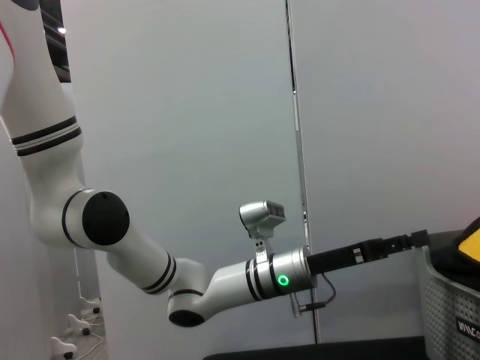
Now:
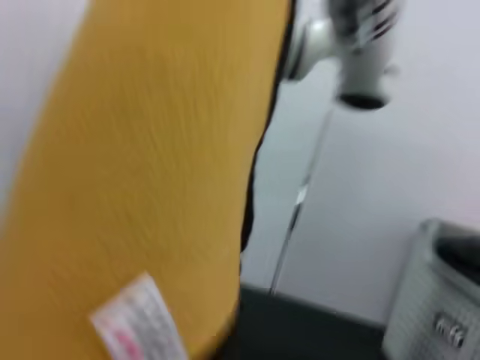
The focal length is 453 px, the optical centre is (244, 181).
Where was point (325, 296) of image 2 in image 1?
[362, 331]
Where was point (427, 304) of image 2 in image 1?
[444, 314]
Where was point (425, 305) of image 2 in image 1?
[443, 316]
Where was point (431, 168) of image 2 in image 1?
[406, 190]
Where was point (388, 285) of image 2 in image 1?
[411, 302]
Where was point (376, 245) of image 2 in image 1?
[387, 271]
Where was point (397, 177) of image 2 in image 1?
[381, 208]
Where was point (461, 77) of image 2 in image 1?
[399, 109]
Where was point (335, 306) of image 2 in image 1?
[374, 337]
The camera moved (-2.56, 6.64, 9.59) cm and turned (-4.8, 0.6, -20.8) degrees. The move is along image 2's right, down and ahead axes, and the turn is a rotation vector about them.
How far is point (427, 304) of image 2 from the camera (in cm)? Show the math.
Same point in image 1: (444, 314)
Lens distortion: small
Corrected for the turn = (444, 314) rotated by (4.8, -0.6, 20.8) degrees = (382, 333)
Disparity in x = 382 − 427 = -45 px
Pixels from centre = 382 − 244 = 138 px
Depth = (focal length × move right − pixels from centre × move ahead) ÷ disparity = (453 × (-2.56) − 138 × 9.59) ÷ (-45) = (-1159.68 − 1323.42) ÷ (-45) = -2483.1 ÷ (-45) = 55.2 cm
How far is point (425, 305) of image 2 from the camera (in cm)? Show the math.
Same point in image 1: (443, 316)
Lens distortion: small
Corrected for the turn = (443, 316) rotated by (4.8, -0.6, 20.8) degrees = (380, 334)
Disparity in x = 380 − 425 = -45 px
Pixels from centre = 380 − 244 = 136 px
Depth = (focal length × move right − pixels from centre × move ahead) ÷ disparity = (453 × (-2.56) − 136 × 9.59) ÷ (-45) = (-1159.68 − 1304.24) ÷ (-45) = -2463.92 ÷ (-45) = 54.8 cm
